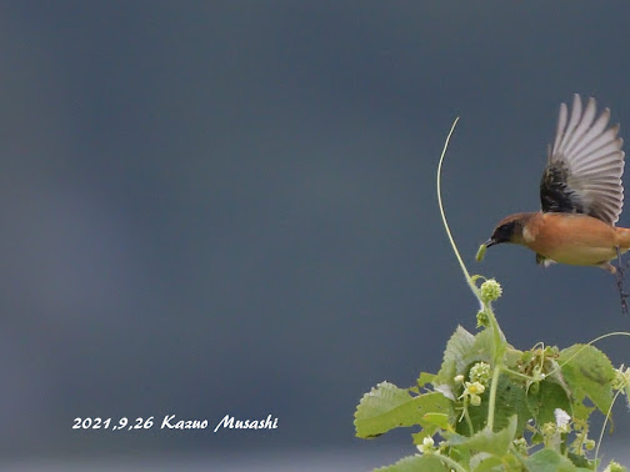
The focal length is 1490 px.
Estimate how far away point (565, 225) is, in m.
0.910
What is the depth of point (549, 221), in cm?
90.5
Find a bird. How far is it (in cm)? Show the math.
Position in the image: (580, 201)
Opposite edges: (580, 99), (623, 311)
Apparent span = √((623 - 580)² + (311 - 99)²) = 216 px
True span ≈ 13.5 cm
Depth = focal length · true span / apparent span = 1490 · 13.5 / 216 = 93.1 cm
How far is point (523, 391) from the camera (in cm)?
55.8
